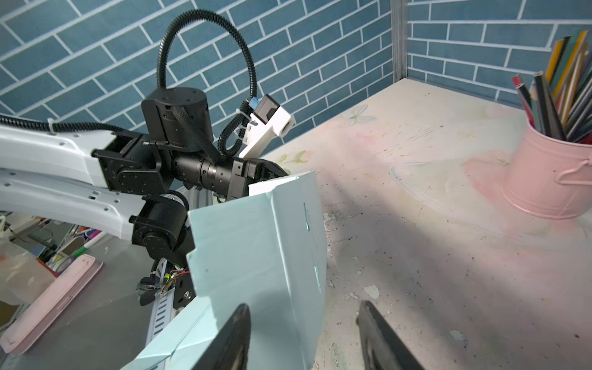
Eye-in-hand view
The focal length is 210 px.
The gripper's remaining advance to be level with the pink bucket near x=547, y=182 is 18 cm.
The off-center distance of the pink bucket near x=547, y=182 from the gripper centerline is 32 cm to the right.
